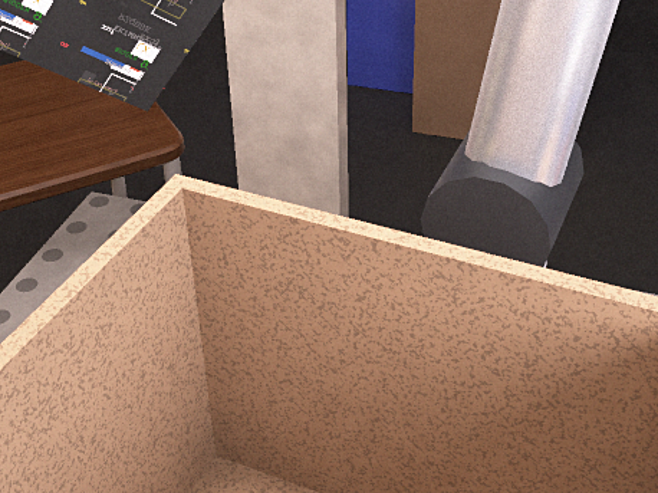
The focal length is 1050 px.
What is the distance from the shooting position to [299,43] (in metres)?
1.973

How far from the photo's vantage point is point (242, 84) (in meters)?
2.070

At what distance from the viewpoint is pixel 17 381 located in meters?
0.484

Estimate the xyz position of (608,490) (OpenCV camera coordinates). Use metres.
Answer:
(0.150, 0.131, 0.571)

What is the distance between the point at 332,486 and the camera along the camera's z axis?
2.215ft

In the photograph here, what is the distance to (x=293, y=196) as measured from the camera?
86.54 inches

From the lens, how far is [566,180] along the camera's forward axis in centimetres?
66.3

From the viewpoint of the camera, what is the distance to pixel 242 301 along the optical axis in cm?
61.1

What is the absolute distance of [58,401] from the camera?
51.9 centimetres

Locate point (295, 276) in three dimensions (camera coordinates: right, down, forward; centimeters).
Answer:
(-1.9, 1.6, 58.0)

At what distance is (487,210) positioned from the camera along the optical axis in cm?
63.9
